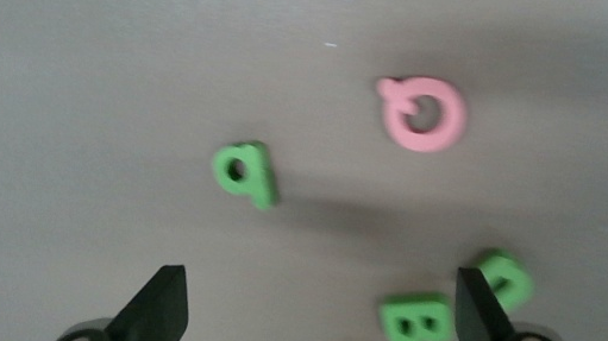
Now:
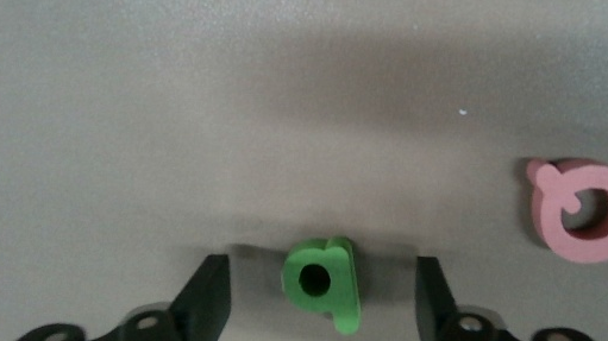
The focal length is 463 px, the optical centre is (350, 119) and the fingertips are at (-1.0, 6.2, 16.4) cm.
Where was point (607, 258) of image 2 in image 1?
[438, 147]
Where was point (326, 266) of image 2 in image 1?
[244, 160]
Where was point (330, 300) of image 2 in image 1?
[248, 184]
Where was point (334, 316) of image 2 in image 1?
[253, 196]
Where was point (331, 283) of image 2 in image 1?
[249, 172]
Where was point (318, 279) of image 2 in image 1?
[238, 168]
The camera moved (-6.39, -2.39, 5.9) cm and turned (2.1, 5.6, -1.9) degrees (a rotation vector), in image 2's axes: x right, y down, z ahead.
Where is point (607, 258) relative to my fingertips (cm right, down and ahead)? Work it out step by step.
Same point in image 1: (438, 147)
Lens distortion: small
With the camera's turn undone = (438, 147) rotated by (-2.1, -5.6, 1.9) degrees = (391, 166)
Shift in x = 391 - 607 = -216 px
Pixels from centre = 391 - 350 = 41 px
Depth = (focal length * move right - pixels from centre * move ahead) / shift = (463 * (-6.39) - 41 * 5.9) / (-216) = (-2958.57 - 241.9) / (-216) = -3200.47 / (-216) = 14.8 cm
Right of the camera = (x - centre x) * depth / focal length = (607 - 350) * 14.8 / 463 = 8.2 cm
Down from the camera = (y - centre y) * depth / focal length = (258 - 119) * 14.8 / 463 = 4.4 cm
Offset = (right, down, depth) - fingertips = (8.2, 4.4, 14.8) - (-1.0, 6.2, 16.4) = (9.2, -1.8, -1.6) cm
Between the fingers? no
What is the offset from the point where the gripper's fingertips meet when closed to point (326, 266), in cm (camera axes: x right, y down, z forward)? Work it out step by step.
Same point in image 1: (244, 160)
Lens distortion: small
With the camera's turn undone = (244, 160) rotated by (-2.1, -5.6, 1.9) degrees = (193, 174)
Shift in x = 193 - 326 = -133 px
Pixels from centre = 193 - 350 = -157 px
Depth = (focal length * move right - pixels from centre * move ahead) / shift = (463 * (-6.39) - (-157) * 5.9) / (-133) = (-2958.57 - (-926.3)) / (-133) = -2032.27 / (-133) = 15.3 cm
Right of the camera = (x - centre x) * depth / focal length = (326 - 350) * 15.3 / 463 = -0.8 cm
Down from the camera = (y - centre y) * depth / focal length = (266 - 119) * 15.3 / 463 = 4.9 cm
Offset = (right, down, depth) - fingertips = (-0.8, 4.9, 15.3) - (-1.0, 6.2, 16.4) = (0.2, -1.3, -1.1) cm
Between the fingers? maybe
